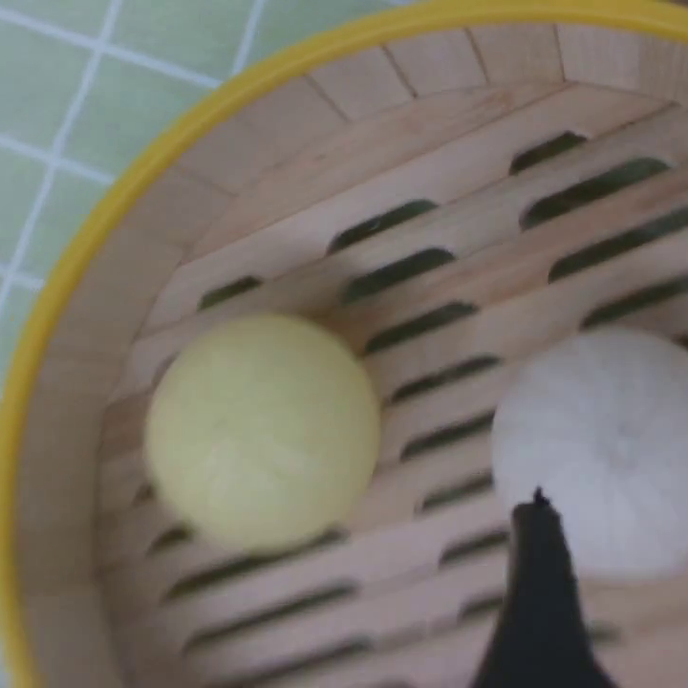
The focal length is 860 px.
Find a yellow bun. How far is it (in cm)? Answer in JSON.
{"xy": [265, 414], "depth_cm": 18.4}
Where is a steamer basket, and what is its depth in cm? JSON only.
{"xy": [494, 175], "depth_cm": 20.7}
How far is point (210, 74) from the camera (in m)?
0.273
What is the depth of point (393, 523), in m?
0.210
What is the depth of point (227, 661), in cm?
22.1
